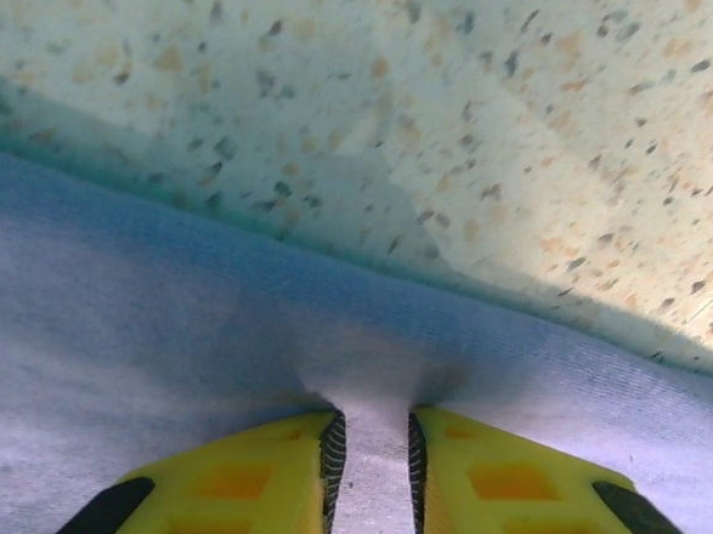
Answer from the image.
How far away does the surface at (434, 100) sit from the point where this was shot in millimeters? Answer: 70 mm.
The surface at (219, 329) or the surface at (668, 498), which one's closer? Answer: The surface at (219, 329).
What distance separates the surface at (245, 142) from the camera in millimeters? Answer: 67 mm.
